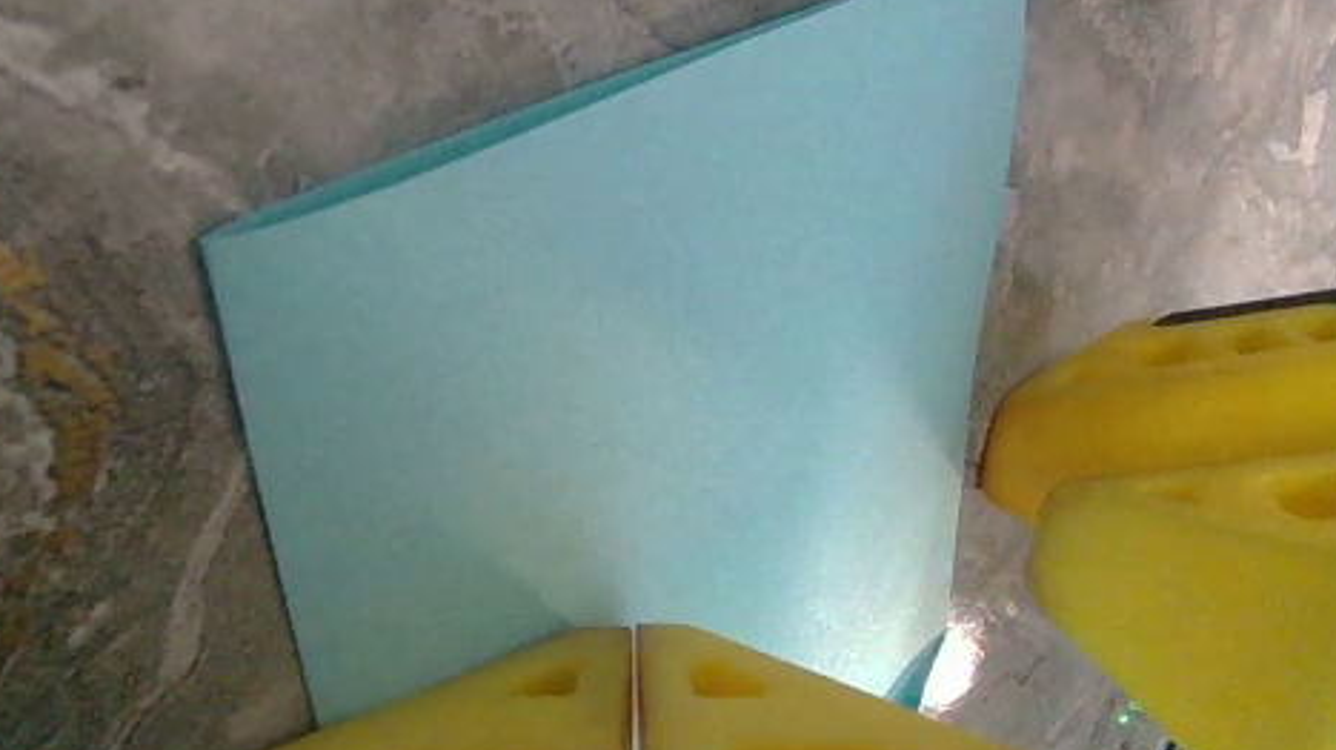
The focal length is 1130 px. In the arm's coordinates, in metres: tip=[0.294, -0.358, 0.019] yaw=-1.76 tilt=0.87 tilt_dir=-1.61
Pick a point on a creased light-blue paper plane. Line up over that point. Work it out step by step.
Creased light-blue paper plane: at (619, 356)
Going straight down, the gripper lands at: (593, 667)
Offset right in the image: about 0.001 m
Offset up in the image: about 0.030 m
Image right, in the arm's axes = (cos(yaw), sin(yaw)) = (cos(-1.76), sin(-1.76)) = (-0.188, -0.982)
Image up, in the arm's axes = (-sin(yaw), cos(yaw)) = (0.982, -0.188)
Move = offset right * image right + offset up * image up = 0.001 * (-0.188, -0.982) + 0.030 * (0.982, -0.188) = (0.029, -0.007) m
Target = tip + move = (0.294, -0.358) + (0.029, -0.007) = (0.323, -0.365) m
Length of the move = sqrt(0.029^2 + (-0.007)^2) = 0.030 m
Lined up before moving (within 0.02 m)? 0.030 >= 0.02, so no
